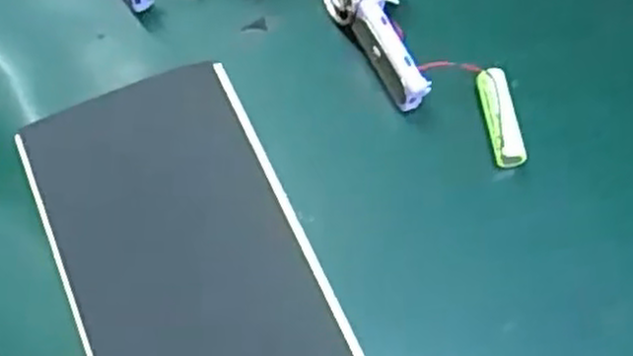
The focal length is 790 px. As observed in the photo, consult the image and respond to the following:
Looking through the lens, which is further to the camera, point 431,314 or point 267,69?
point 267,69

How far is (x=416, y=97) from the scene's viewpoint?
389mm

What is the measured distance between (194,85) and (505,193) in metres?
0.167

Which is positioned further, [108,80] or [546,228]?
[108,80]

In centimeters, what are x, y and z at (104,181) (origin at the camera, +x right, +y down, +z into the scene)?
(-10.2, 0.2, 37.9)

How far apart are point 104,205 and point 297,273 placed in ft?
0.325

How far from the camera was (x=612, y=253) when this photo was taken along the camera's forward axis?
361 mm

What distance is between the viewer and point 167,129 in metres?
0.390

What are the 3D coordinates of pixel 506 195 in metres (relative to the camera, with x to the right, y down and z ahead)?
(0.093, 0.009, 0.383)

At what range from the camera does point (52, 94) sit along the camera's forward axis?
42.2 centimetres

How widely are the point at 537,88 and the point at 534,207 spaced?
6.6 centimetres

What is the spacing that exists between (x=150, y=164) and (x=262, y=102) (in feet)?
0.242

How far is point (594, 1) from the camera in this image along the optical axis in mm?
431

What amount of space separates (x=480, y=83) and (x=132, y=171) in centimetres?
17.8

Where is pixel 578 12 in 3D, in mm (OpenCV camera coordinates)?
(144, -91, 426)

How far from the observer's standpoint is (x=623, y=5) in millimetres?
431

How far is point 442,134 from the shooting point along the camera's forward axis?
400 millimetres

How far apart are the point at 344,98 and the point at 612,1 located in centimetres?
16.1

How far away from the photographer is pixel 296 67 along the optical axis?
0.422m

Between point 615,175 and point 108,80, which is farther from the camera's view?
point 108,80

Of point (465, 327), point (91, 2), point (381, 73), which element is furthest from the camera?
point (91, 2)

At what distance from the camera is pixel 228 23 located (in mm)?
433

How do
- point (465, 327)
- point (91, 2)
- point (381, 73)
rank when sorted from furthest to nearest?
1. point (91, 2)
2. point (381, 73)
3. point (465, 327)
